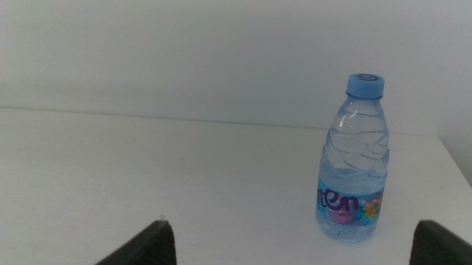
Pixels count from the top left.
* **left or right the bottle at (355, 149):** Right.
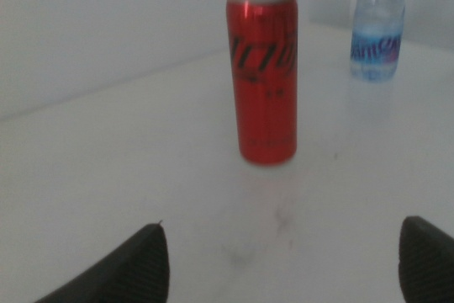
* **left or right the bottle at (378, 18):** Right.
